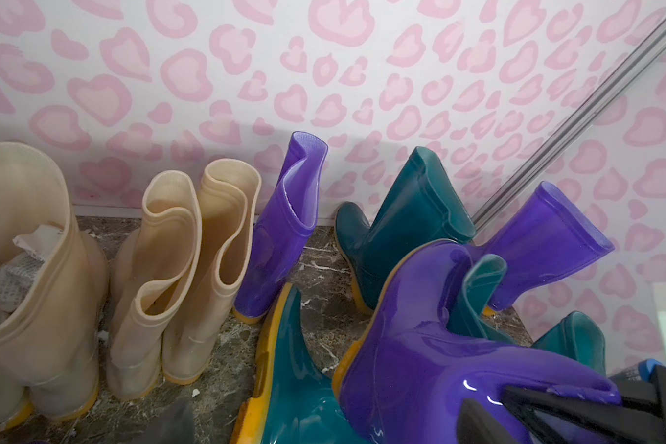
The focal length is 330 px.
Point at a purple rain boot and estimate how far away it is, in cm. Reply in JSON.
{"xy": [287, 222], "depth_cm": 38.5}
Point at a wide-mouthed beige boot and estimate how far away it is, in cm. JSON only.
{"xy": [156, 259], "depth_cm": 33.1}
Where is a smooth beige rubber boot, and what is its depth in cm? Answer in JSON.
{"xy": [3, 196], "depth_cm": 27.5}
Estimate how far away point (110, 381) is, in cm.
36.5
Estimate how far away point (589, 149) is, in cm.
72.5
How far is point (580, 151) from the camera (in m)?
0.740
